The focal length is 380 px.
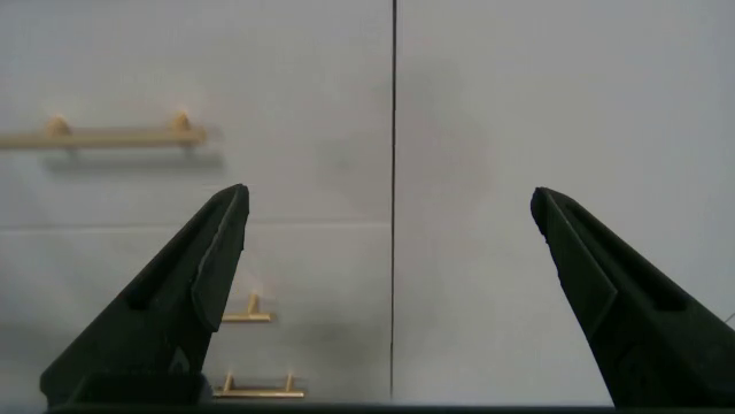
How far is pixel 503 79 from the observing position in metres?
0.26

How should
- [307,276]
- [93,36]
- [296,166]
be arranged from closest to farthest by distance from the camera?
[93,36]
[296,166]
[307,276]

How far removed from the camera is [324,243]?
37.9 centimetres

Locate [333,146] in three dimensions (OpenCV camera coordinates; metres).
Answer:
(-0.025, -0.046, 0.297)

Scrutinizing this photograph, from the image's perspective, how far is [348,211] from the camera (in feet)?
1.14

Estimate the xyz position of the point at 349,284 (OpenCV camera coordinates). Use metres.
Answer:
(-0.019, 0.091, 0.433)

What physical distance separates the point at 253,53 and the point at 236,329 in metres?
0.38

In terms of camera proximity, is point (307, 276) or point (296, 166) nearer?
point (296, 166)

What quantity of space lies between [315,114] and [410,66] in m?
0.08

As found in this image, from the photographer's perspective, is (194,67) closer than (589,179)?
Yes

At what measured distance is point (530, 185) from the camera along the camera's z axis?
0.33 m

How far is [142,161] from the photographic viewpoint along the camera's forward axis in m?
0.30

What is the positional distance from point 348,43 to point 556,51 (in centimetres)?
13.7

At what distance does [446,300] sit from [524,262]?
0.11 m

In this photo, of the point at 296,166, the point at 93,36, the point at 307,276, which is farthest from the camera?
the point at 307,276

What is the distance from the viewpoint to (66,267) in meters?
0.39

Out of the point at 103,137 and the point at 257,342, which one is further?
the point at 257,342

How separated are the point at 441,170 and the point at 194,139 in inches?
7.74

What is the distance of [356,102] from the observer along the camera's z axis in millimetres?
271

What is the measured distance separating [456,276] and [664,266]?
0.24m

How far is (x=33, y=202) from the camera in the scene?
1.073 feet

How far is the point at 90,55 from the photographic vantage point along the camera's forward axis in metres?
0.24

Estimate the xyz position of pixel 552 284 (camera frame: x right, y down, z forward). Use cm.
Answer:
(22.6, 9.5, 45.3)
